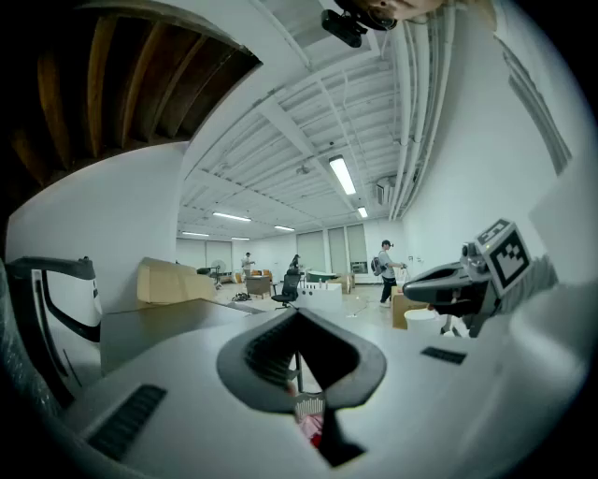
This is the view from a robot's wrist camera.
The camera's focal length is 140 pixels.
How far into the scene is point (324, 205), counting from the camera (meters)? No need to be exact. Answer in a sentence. The estimated depth of point (324, 205) from the camera is 4.0 m.
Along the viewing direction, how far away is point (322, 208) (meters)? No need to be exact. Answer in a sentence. The estimated depth of point (322, 208) from the camera is 4.2 m.
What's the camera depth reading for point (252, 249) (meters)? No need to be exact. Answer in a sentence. The camera depth at point (252, 249) is 5.8 m.
